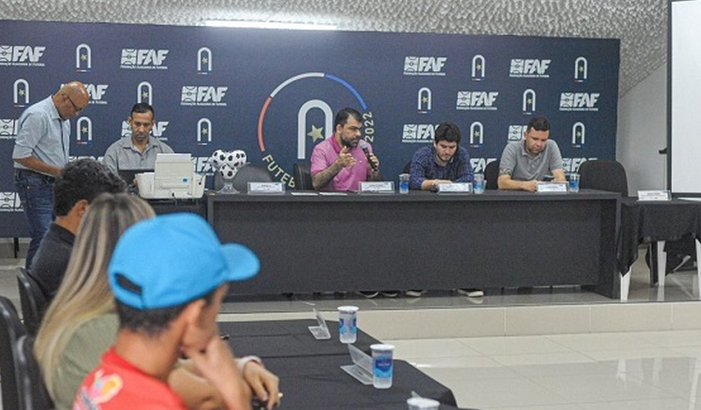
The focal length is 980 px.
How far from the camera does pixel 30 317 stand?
2.73 metres

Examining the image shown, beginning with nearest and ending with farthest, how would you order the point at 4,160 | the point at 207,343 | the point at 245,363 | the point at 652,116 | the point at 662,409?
the point at 207,343 < the point at 245,363 < the point at 662,409 < the point at 4,160 < the point at 652,116

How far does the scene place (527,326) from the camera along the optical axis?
602cm

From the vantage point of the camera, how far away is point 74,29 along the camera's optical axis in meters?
7.94

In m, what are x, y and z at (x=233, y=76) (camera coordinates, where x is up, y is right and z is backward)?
(1.09, -1.00, -8.36)

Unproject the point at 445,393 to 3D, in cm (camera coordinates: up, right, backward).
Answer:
(-47, 24, -245)

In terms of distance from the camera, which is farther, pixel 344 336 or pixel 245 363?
pixel 344 336

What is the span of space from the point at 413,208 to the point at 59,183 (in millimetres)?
3430

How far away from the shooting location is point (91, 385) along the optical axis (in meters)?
1.47

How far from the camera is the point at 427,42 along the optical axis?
28.7 ft

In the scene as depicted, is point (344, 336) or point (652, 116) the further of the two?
point (652, 116)

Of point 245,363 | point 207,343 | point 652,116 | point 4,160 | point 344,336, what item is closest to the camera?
point 207,343

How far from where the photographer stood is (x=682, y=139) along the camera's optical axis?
7.52 meters

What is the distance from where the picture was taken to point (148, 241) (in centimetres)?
138

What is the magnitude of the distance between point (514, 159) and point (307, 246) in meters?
1.66

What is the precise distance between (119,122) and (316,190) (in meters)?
2.44

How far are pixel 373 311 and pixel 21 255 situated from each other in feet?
13.2

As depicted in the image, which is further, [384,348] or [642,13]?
[642,13]

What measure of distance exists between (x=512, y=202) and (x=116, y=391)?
5192mm

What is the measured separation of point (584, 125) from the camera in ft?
30.0

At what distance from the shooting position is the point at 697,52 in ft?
24.4

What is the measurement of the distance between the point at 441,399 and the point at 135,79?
6236mm

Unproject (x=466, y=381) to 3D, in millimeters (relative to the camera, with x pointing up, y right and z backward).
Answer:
(-869, 570, -4820)
